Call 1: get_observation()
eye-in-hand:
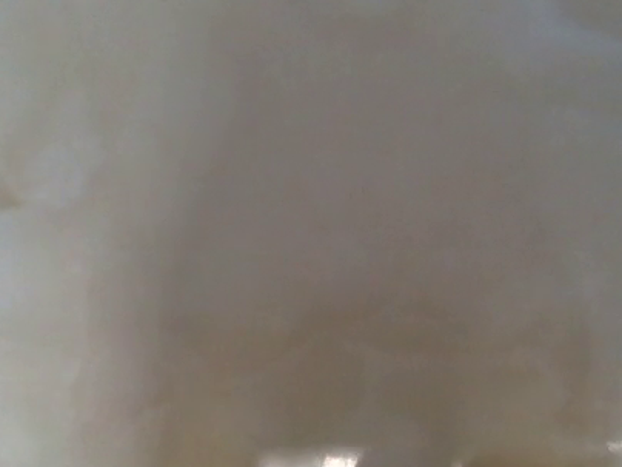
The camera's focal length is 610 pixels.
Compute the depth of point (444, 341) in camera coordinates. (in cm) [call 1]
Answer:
Seen from the camera, point (444, 341) lies at a depth of 8.2 centimeters.
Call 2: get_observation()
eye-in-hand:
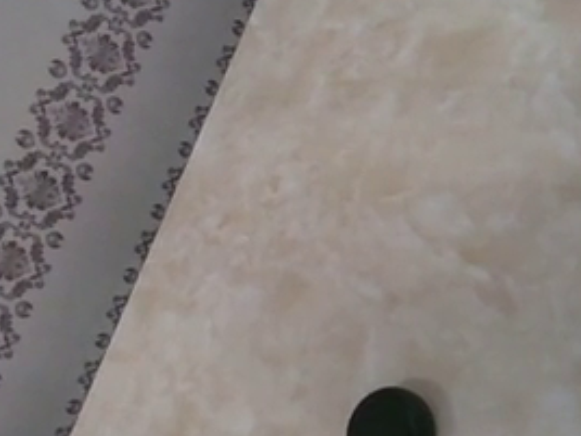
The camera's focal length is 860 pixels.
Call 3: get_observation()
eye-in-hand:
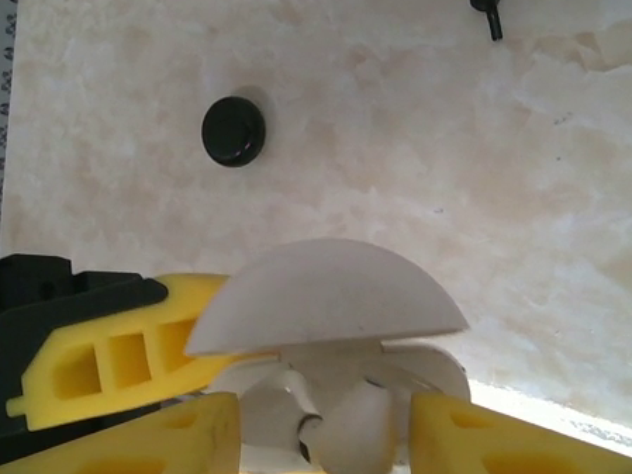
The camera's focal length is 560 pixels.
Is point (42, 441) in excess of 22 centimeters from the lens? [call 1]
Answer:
Nope
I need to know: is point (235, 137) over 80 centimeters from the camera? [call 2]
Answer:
Nope
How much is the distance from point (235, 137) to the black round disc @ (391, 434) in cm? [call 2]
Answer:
Between point (235, 137) and the black round disc @ (391, 434), the distance is 29.6 centimeters.
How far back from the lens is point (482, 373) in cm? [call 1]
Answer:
Point (482, 373) lies at roughly 8.3 centimeters from the camera.
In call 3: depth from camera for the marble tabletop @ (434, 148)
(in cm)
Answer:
The marble tabletop @ (434, 148) lies at roughly 32.9 centimeters from the camera.
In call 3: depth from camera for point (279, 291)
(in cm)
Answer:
Point (279, 291) is at a depth of 10.1 centimeters.
